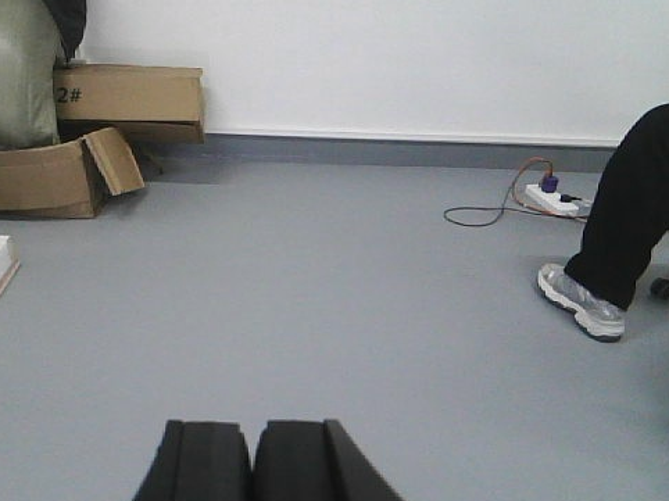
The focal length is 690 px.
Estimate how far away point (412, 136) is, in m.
2.652
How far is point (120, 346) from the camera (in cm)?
167.1
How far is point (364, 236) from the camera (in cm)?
220.5
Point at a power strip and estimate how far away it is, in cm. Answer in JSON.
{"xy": [547, 200], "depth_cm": 240.1}
